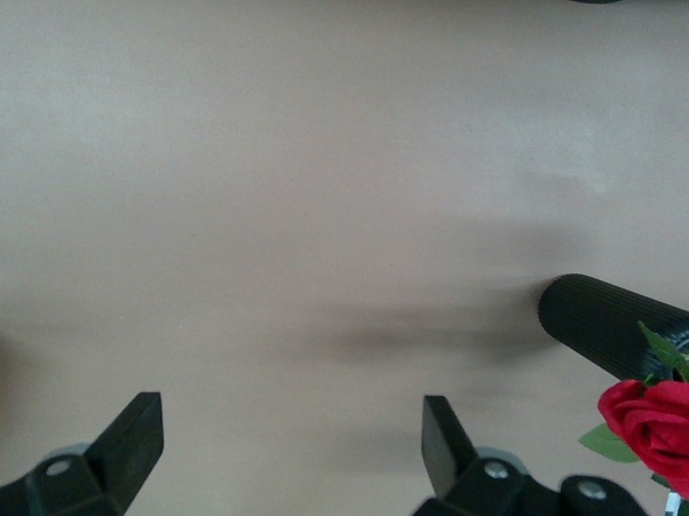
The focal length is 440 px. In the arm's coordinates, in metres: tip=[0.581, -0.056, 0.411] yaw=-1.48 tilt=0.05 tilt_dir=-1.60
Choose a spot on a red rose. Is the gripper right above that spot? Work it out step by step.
Red rose: pixel (649, 418)
Where the gripper would land: (297, 250)
Error right in the image ~ 0.200 m
Error up in the image ~ -0.053 m
Image right, in the arm's axes = (cos(yaw), sin(yaw)) = (cos(-1.48), sin(-1.48)) = (0.091, -0.996)
Image up, in the arm's axes = (-sin(yaw), cos(yaw)) = (0.996, 0.091)
Move = error right * image right + error up * image up = 0.200 * (0.091, -0.996) + (-0.053) * (0.996, 0.091) = (-0.035, -0.204) m
Goal = tip + move = (0.581, -0.056) + (-0.035, -0.204) = (0.546, -0.260) m
Length of the move = sqrt((-0.035)**2 + (-0.204)**2) = 0.207 m
Lined up (within 0.02 m)? 0.207 >= 0.02, so no
